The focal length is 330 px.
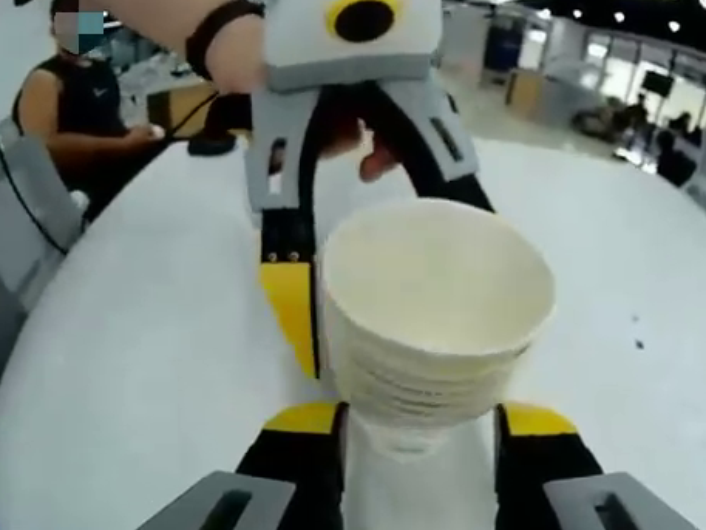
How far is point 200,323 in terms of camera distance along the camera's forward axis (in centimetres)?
22.6

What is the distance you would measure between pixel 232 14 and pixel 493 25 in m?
6.155

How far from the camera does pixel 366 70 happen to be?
129mm

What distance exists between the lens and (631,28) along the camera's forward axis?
2752 millimetres

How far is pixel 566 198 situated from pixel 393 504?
0.456m

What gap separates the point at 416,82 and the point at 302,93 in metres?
0.056

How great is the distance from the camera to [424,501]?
0.133 meters

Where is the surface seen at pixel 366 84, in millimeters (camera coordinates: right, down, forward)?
(4, -89, 145)

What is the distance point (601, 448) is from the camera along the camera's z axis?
0.136 metres

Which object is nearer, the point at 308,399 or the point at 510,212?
the point at 308,399

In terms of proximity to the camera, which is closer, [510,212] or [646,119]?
[510,212]

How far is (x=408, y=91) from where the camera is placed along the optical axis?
14.1 cm

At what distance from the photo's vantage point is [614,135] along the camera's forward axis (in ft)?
12.096

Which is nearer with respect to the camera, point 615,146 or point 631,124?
point 631,124

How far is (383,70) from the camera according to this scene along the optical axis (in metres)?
0.130

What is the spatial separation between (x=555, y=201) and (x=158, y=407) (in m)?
0.498

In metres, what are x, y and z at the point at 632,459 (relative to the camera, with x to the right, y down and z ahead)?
(0.168, 0.129, 0.123)

